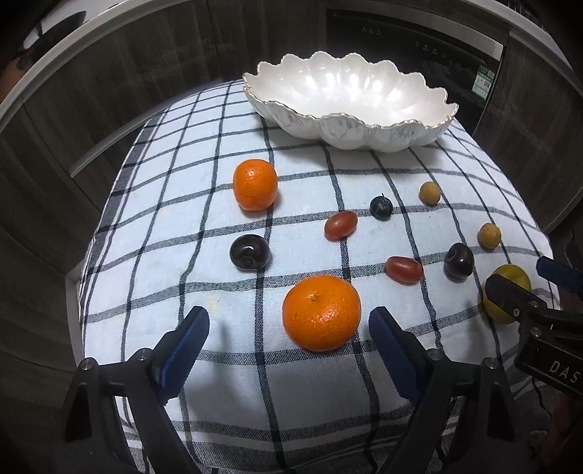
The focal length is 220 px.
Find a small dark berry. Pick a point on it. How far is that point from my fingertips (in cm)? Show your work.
Where the fingertips would meet: at (288, 306), depth ≈ 13.1 cm
Small dark berry: at (381, 207), depth ≈ 17.7 cm
Forward = object depth - fingertip depth = 17.7 - 13.1 = 4.6 cm
Right of the fingertips ≈ 7.9 cm
Down from the fingertips ≈ -7.0 cm
Total distance = √(forward² + right² + down²) = √(4.6² + 7.9² + (-7.0)²) = 11.5 cm
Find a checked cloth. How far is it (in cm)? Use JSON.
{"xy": [182, 219], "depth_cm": 19.6}
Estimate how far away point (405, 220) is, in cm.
18.2
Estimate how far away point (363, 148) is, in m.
0.21
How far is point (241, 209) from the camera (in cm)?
19.7
